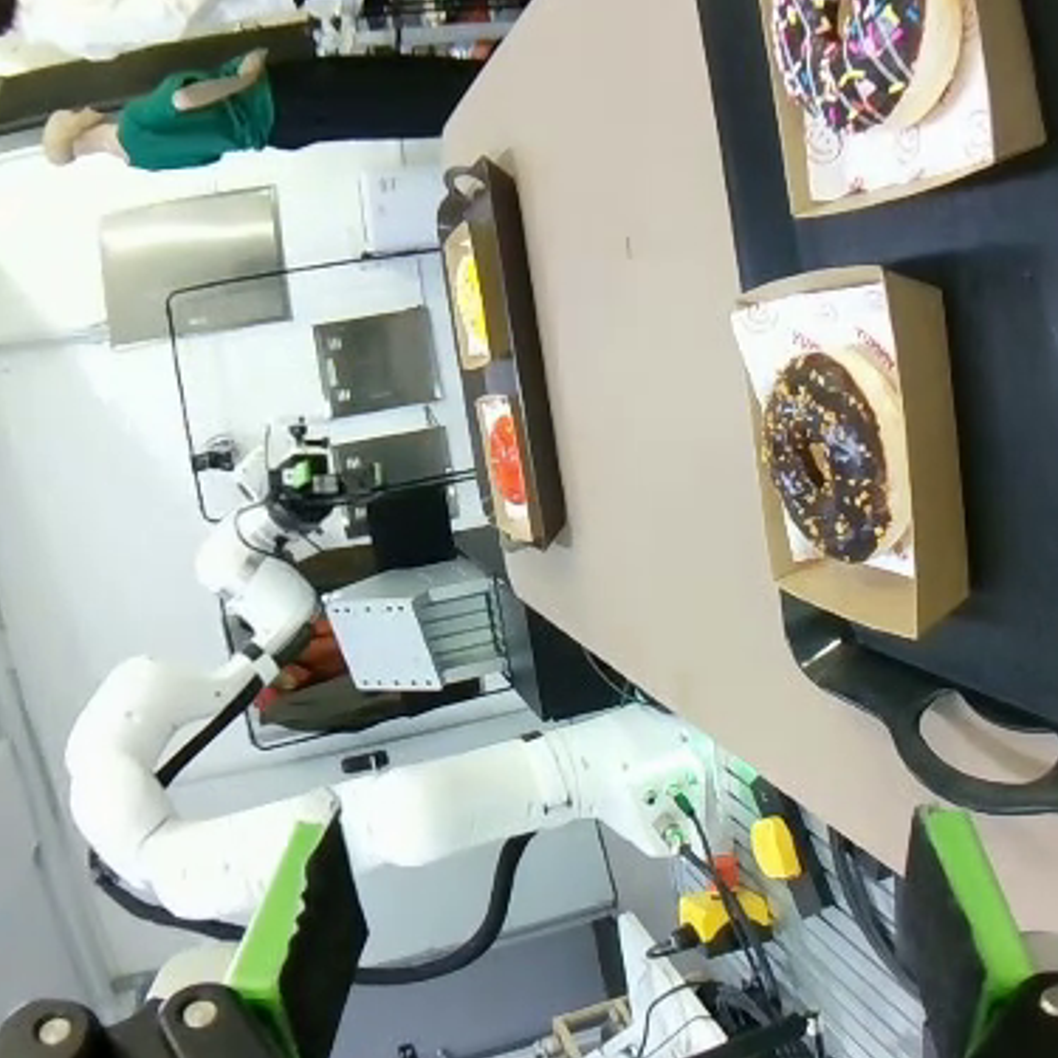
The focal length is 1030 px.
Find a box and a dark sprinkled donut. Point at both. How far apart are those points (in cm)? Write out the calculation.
Box: at (983, 122), depth ~ 29.8 cm
Dark sprinkled donut: at (819, 430), depth ~ 43.3 cm
Offset in the image plane ~ 9.3 cm
Depth offset = 43.3 - 29.8 = 13.5 cm
Straight-line distance = sqrt(offset in the image plane**2 + depth offset**2) = sqrt(9.3**2 + 13.5**2) = 16.4 cm
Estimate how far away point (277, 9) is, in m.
2.12
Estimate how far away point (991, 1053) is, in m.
0.08
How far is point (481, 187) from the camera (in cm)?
97.0
